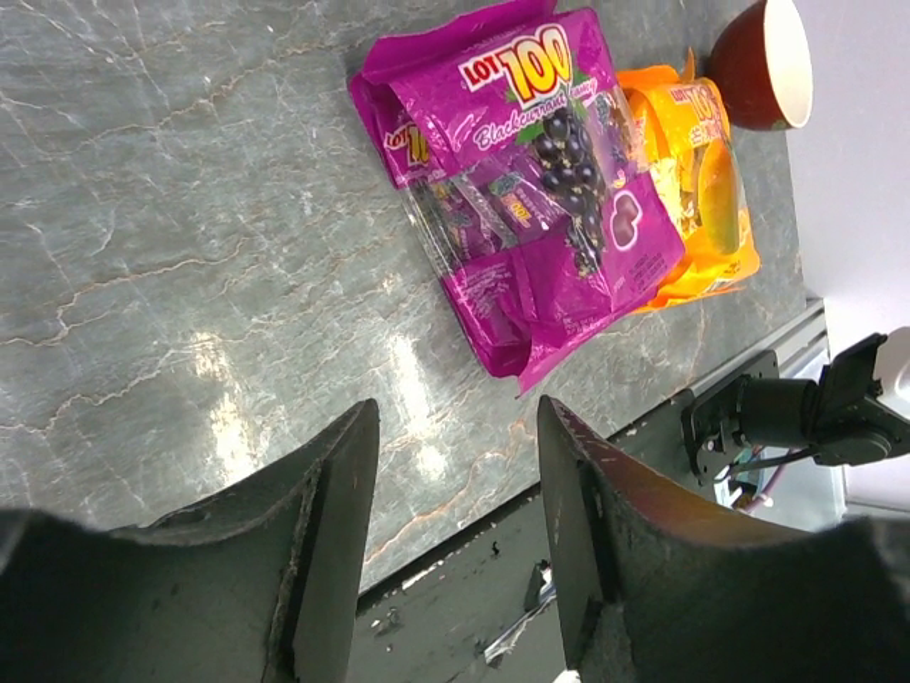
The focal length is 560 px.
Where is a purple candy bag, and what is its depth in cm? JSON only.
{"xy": [494, 113], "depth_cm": 24.6}
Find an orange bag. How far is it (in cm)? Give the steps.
Pixel: (677, 110)
Opposite edges: (650, 68), (702, 297)
Apparent size = √((702 - 650)² + (297 - 68)²) = 235 px
Actual size ≈ 14.9 cm
Distance from the camera = focal length · actual size / apparent size = 560 · 14.9 / 235 = 35.5 cm
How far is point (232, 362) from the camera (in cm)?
22.1
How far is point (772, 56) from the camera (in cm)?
49.3
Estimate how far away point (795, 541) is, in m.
0.040
